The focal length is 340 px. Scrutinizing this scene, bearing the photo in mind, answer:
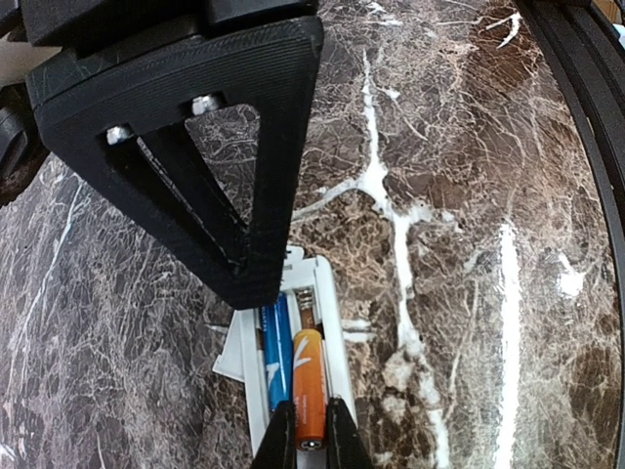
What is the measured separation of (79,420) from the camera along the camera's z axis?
0.142 meters

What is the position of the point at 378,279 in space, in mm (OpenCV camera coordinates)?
(30, 18, 131)

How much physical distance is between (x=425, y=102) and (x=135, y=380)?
20.7 centimetres

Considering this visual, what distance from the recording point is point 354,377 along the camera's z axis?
0.118 m

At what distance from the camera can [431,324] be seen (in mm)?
118

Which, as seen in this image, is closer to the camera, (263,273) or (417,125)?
(263,273)

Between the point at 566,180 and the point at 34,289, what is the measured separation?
0.341 meters

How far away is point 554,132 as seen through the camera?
0.433 ft

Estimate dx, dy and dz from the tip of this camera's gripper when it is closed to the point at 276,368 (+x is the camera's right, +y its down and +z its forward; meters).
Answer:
(-0.012, -0.010, 0.013)

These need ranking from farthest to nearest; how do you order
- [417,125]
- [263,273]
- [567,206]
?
1. [417,125]
2. [567,206]
3. [263,273]

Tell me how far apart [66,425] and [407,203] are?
226mm

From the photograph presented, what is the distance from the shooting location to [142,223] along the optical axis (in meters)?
0.080

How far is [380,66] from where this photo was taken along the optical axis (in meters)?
0.179

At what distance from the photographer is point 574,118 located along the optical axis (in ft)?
0.429

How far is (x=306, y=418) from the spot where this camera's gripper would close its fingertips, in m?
0.011

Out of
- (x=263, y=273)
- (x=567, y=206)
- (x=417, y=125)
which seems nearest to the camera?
(x=263, y=273)

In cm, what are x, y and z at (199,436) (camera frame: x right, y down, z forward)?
(-4.6, 8.7, 12.3)

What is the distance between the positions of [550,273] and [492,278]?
26mm

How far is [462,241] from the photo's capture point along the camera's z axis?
0.127 metres

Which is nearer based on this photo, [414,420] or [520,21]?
[414,420]

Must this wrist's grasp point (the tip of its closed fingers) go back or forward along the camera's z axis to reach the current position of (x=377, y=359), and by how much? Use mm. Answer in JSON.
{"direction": "forward", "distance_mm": 27}

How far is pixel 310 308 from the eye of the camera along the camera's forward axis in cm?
12.0

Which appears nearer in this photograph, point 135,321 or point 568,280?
point 568,280

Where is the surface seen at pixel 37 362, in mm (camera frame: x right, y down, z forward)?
(-183, 86, 167)

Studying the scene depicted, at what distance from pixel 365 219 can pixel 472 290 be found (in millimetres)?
54

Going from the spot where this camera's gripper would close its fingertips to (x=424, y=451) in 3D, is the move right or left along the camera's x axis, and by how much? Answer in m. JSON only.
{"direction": "right", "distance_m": 0.041}

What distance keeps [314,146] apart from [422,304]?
3.72 inches
